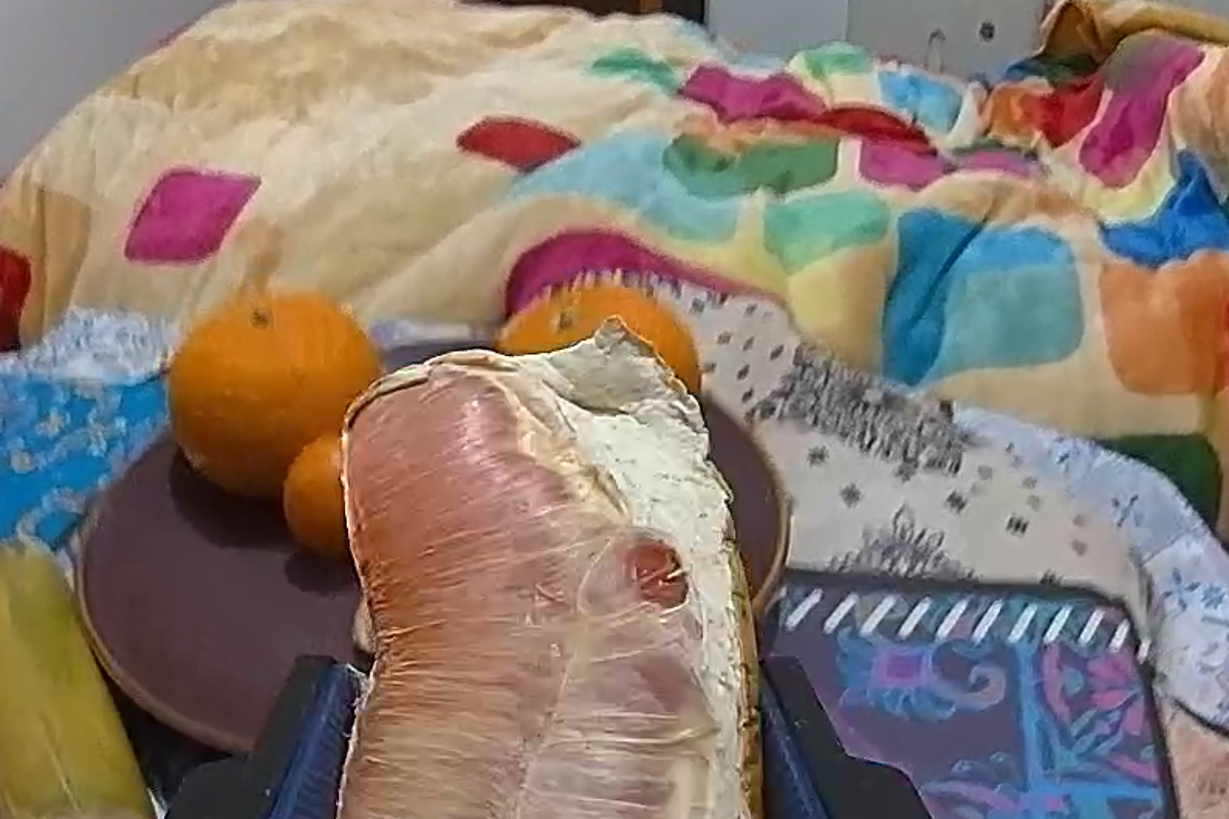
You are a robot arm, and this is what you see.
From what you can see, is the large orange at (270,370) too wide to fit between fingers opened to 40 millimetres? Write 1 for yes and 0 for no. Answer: 1
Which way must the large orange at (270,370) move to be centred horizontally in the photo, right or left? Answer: Right
